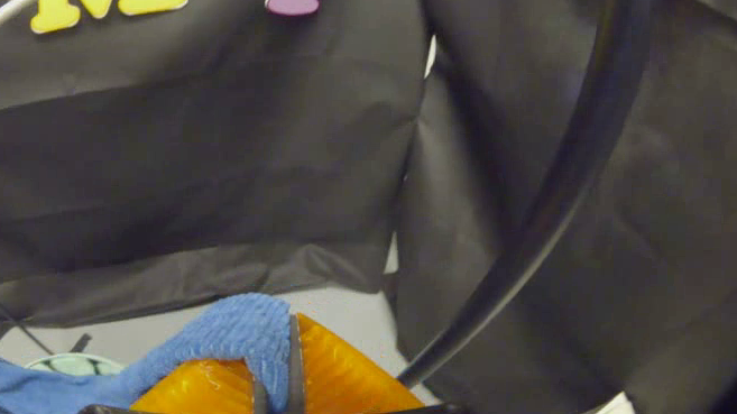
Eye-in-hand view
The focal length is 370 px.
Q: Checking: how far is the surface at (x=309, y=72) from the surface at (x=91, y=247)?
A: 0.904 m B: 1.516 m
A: A
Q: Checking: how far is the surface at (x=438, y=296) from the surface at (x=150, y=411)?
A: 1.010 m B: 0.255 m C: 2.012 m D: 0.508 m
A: A
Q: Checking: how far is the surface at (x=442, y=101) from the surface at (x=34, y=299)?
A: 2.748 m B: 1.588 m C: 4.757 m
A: B
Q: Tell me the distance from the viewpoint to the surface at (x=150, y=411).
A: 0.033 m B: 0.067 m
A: B
